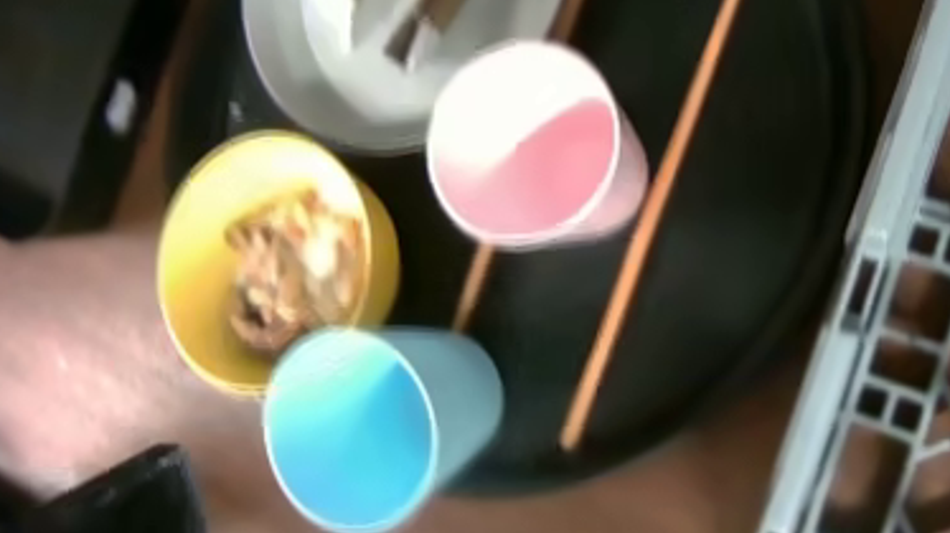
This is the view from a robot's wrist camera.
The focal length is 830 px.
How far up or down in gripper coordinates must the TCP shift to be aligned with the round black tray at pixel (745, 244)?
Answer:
down by 101 mm
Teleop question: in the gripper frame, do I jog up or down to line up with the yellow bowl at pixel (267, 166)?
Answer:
down
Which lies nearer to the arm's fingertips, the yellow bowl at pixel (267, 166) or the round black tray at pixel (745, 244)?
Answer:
the round black tray
